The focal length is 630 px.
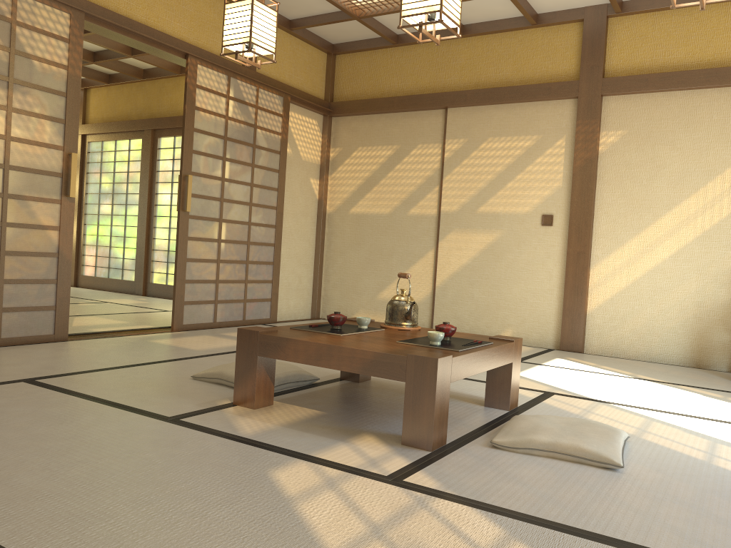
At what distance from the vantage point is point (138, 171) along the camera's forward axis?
28.4ft

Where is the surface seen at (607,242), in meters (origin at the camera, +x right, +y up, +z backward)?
(2.08, 0.27, -5.43)

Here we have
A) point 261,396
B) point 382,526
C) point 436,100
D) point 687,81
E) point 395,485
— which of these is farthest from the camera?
point 436,100

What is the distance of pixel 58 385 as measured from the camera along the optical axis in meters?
3.02

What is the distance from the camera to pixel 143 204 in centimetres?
849

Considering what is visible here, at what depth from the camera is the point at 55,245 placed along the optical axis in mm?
4280

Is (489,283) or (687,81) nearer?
(687,81)

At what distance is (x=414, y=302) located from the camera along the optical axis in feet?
10.7

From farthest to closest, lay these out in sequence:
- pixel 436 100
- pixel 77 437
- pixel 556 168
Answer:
pixel 436 100 → pixel 556 168 → pixel 77 437

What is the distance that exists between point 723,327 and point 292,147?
4.24 m

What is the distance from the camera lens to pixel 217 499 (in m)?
1.78

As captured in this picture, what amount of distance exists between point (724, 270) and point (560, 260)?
4.19 ft

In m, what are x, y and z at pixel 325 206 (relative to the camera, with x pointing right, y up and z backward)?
(-0.44, 0.74, -6.95)

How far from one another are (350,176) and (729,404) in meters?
4.34

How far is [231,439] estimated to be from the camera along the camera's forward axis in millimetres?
2344

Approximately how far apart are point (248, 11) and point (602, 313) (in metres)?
3.76

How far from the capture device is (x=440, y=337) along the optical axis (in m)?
2.74

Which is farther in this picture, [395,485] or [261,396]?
[261,396]

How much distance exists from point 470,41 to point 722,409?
13.4ft

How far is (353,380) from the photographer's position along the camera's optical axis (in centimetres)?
357

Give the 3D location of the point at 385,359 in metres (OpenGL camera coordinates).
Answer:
(0.08, -0.33, -2.46)

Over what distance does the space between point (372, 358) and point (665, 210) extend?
3.74 meters
